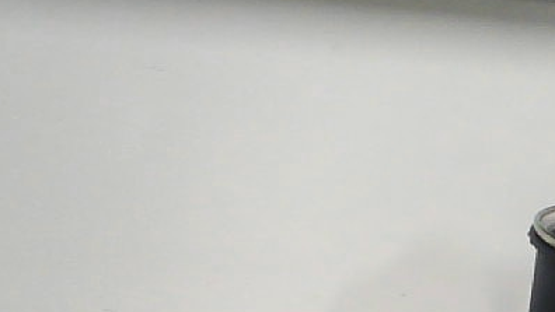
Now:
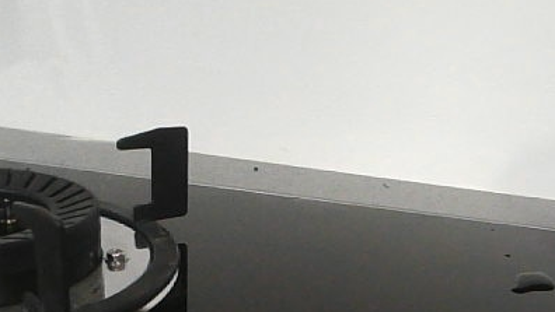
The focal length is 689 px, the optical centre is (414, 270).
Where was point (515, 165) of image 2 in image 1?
[344, 297]
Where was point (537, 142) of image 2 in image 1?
[361, 273]
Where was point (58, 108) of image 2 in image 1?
out of view
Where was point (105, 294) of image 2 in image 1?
out of view
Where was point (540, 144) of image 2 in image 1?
[364, 275]
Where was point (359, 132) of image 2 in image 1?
[186, 285]
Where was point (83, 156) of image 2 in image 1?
out of view
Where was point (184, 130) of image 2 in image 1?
out of view
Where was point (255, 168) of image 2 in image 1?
out of view
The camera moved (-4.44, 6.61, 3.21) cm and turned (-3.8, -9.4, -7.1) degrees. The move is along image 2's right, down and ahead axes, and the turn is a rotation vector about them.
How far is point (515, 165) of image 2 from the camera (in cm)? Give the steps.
Match in image 1: (344, 297)
Lens distortion: small
Without the rotation = (344, 297) rotated by (3.8, 9.4, 7.1) degrees = (457, 249)
Parallax in y = 249 - 165 = 84 px
Pixels from centre = 249 - 270 = -21 px
Depth = (focal length × move down - pixels from centre × move ahead) / parallax = (689 × 6.61 - (-21) × 3.21) / 84 = (4554.29 - (-67.41)) / 84 = 4621.7 / 84 = 55.0 cm
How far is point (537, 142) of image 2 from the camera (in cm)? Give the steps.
Match in image 1: (361, 273)
Lens distortion: small
Without the rotation = (361, 273) rotated by (3.8, 9.4, 7.1) degrees = (477, 228)
Parallax in y = 228 - 142 = 86 px
Pixels from centre = 228 - 270 = -42 px
Depth = (focal length × move down - pixels from centre × move ahead) / parallax = (689 × 6.61 - (-42) × 3.21) / 86 = (4554.29 - (-134.82)) / 86 = 4689.11 / 86 = 54.5 cm
